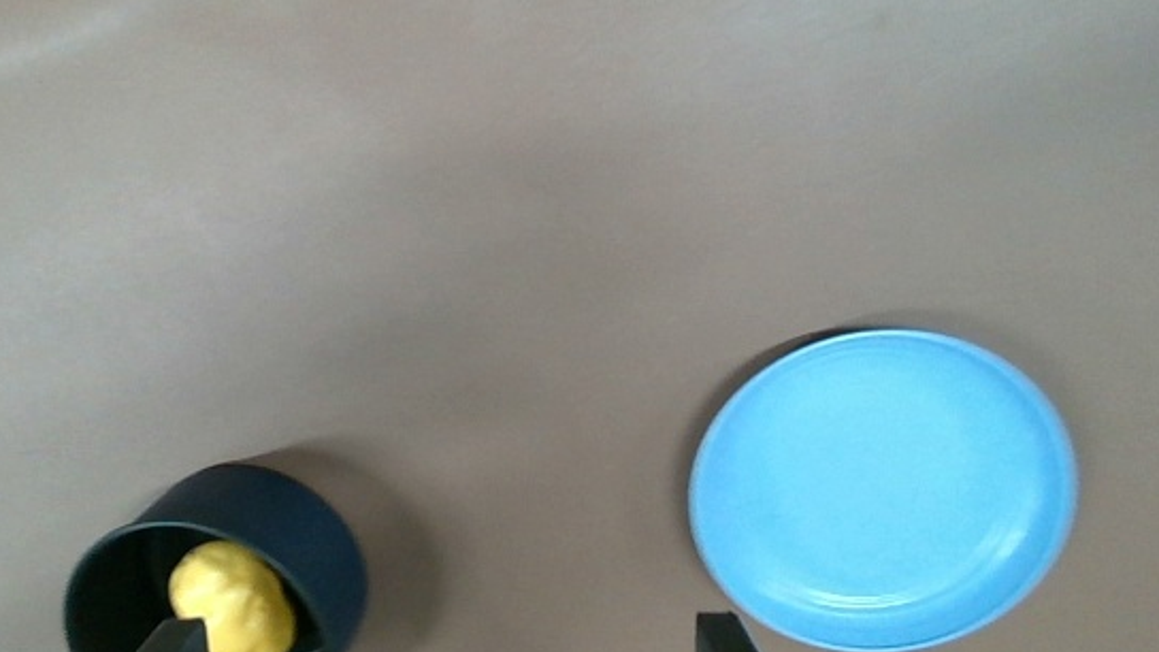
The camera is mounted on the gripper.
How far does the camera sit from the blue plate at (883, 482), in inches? 18.2 in
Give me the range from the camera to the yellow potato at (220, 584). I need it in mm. 503 mm
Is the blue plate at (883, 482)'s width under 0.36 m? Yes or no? Yes
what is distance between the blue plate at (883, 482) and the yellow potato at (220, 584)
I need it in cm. 39.6 cm
